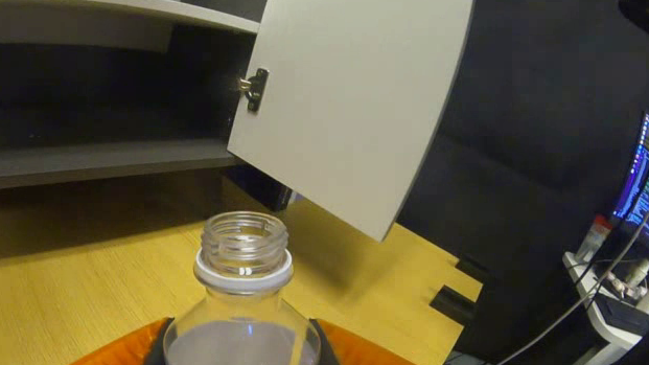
**Question:** Say which is nearer to the lens: pixel [24, 243] or the cabinet seen at [46, 73].
**Answer:** Pixel [24, 243]

**Question:** What's the depth to pixel [452, 341]?
**Answer:** Around 0.371 m

**Question:** Pick the nearer of pixel [236, 26] and pixel [174, 176].
**Answer:** Pixel [236, 26]

**Question:** Along the viewing direction, how far away is pixel [28, 245]?
**Answer:** Around 0.246 m

